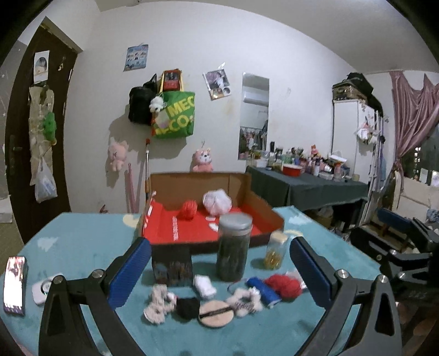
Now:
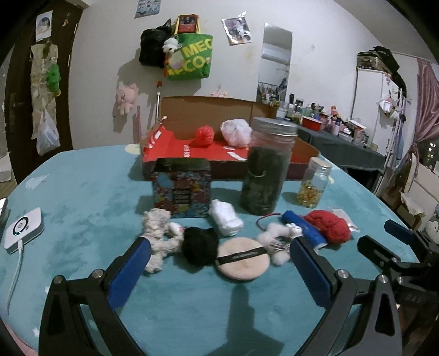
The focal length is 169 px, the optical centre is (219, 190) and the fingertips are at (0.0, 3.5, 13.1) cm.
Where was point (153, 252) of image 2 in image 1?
[158, 312]
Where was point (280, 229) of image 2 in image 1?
[243, 293]
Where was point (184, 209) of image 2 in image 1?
[175, 282]
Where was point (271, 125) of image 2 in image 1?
[232, 224]
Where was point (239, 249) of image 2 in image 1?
[213, 308]
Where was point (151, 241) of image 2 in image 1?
[157, 306]
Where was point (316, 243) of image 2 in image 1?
[271, 301]
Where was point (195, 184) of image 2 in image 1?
[181, 268]
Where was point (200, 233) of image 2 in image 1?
[187, 302]
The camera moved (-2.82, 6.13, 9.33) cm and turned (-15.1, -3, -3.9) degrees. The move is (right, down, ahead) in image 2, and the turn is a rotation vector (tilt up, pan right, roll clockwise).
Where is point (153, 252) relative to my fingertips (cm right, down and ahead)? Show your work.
Same point in image 1: (158, 312)
Lens distortion: too large to triangulate
Depth ~ 13.8 cm
Right of the camera ~ -6.1 cm
Down from the camera ~ 5.8 cm
Offset = (right, down, depth) - fingertips = (-6.1, 5.8, 13.8) - (0.0, 3.5, 13.1) = (-6.1, 2.3, 0.7) cm
Between the fingers? no
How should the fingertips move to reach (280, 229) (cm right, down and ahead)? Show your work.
Same point in image 1: (243, 293)
Lens distortion: significant, but it mostly cancels in the depth
With the camera's turn undone = (243, 293) rotated by (15.1, 3, 3.9) degrees = (244, 241)
Disparity in x = 244 - 280 = -36 px
Pixels from centre = 244 - 219 = 25 px
Depth = (focal length * move right - pixels from centre * move ahead) / disparity = (169 * (-2.82) - 25 * 9.33) / (-36) = (-476.58 - 233.25) / (-36) = -709.83 / (-36) = 19.7 cm
Right of the camera ~ 7.6 cm
Down from the camera ~ 5.0 cm
Offset = (right, down, depth) - fingertips = (7.6, 5.0, 19.7) - (0.0, 3.5, 13.1) = (7.6, 1.5, 6.6) cm
Between the fingers? no
